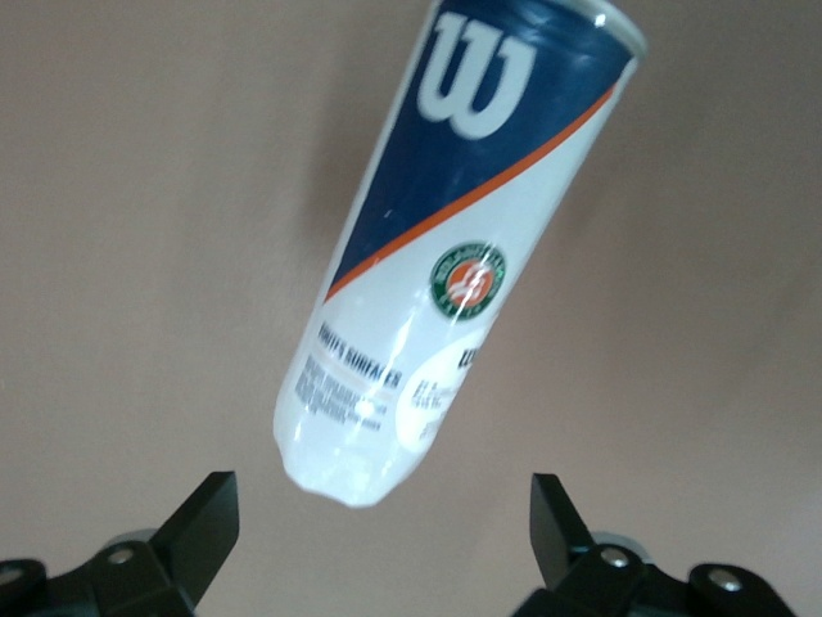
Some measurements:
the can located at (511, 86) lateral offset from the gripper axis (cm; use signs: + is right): +3.9
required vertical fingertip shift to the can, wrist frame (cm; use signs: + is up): +13.1
